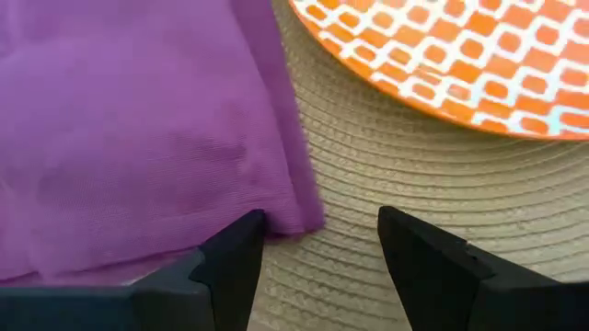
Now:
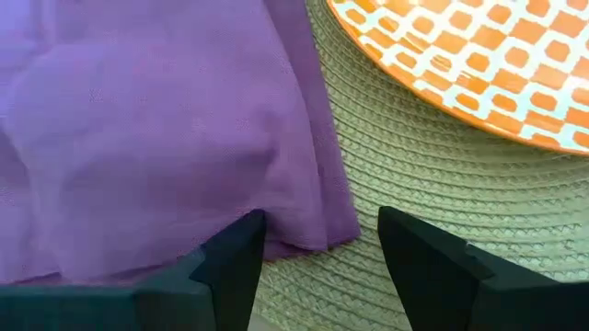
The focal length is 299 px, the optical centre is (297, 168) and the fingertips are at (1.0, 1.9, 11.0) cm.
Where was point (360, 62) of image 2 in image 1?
[323, 58]
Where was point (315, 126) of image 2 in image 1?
[281, 121]
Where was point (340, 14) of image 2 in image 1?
[299, 10]
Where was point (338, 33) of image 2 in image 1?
[302, 30]
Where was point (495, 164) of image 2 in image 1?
[452, 151]
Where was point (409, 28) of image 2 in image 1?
[368, 23]
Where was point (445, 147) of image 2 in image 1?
[406, 137]
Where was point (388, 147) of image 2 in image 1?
[353, 139]
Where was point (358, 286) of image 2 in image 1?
[324, 273]
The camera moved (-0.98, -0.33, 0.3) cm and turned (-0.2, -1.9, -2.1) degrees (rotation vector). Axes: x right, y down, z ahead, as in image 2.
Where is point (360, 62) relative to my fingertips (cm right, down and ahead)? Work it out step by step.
In image 1: (323, 58)
Lens distortion: small
Corrected for the turn = (323, 58) rotated by (0.2, 1.9, 2.1) degrees = (337, 58)
Parallax in x = 337 - 360 = -23 px
Pixels from centre = 337 - 297 = 40 px
Depth = (focal length * move right - pixels from centre * move ahead) / parallax = (299 * (-0.98) - 40 * 0.3) / (-23) = (-293.02 - 12) / (-23) = -305.02 / (-23) = 13.3 cm
Right of the camera = (x - centre x) * depth / focal length = (360 - 297) * 13.3 / 299 = 2.8 cm
Down from the camera = (y - centre y) * depth / focal length = (62 - 168) * 13.3 / 299 = -4.7 cm
From the fingertips = (right, down, depth) - fingertips = (2.8, -4.7, 13.3) - (1.0, 1.9, 11.0) = (1.8, -6.6, 2.3) cm
Would closing now pinch that exact spot? no
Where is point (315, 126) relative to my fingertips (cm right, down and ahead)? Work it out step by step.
In image 1: (281, 121)
Lens distortion: small
Corrected for the turn = (281, 121) rotated by (0.2, 1.9, 2.1) degrees = (293, 120)
Parallax in x = 293 - 315 = -22 px
Pixels from centre = 293 - 297 = -4 px
Depth = (focal length * move right - pixels from centre * move ahead) / parallax = (299 * (-0.98) - (-4) * 0.3) / (-22) = (-293.02 - (-1.2)) / (-22) = -291.82 / (-22) = 13.3 cm
Right of the camera = (x - centre x) * depth / focal length = (315 - 297) * 13.3 / 299 = 0.8 cm
Down from the camera = (y - centre y) * depth / focal length = (126 - 168) * 13.3 / 299 = -1.9 cm
From the fingertips = (right, down, depth) - fingertips = (0.8, -1.9, 13.3) - (1.0, 1.9, 11.0) = (-0.2, -3.8, 2.3) cm
Would closing now pinch that exact spot? no
